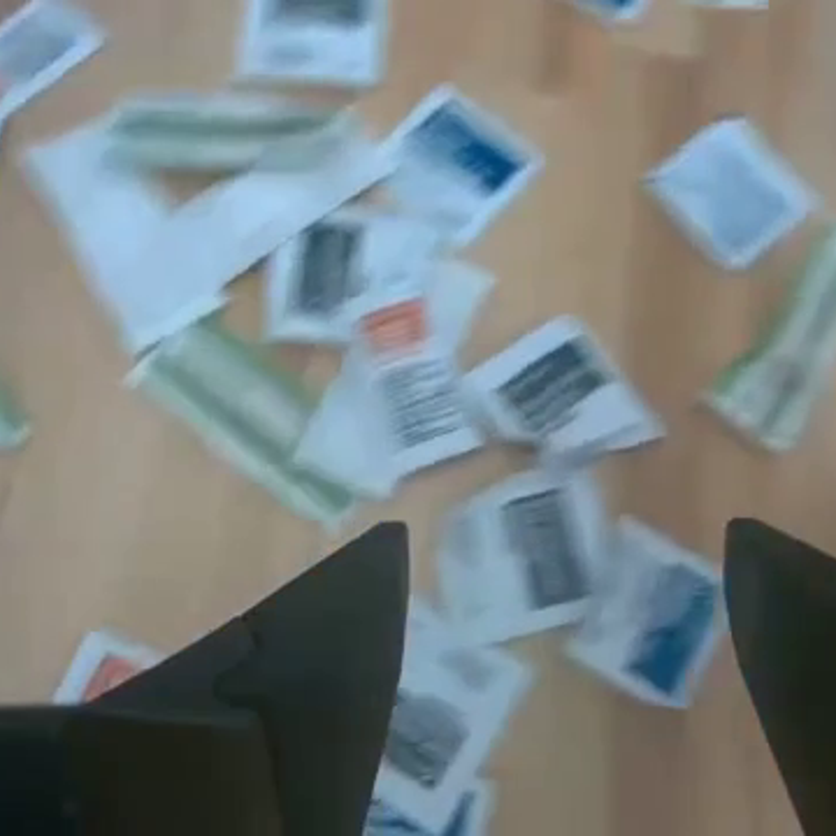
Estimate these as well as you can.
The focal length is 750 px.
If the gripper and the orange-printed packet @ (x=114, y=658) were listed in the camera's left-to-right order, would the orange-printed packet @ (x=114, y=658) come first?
yes

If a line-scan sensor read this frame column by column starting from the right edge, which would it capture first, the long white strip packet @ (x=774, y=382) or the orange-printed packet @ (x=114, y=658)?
the long white strip packet

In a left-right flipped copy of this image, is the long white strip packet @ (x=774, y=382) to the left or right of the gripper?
left

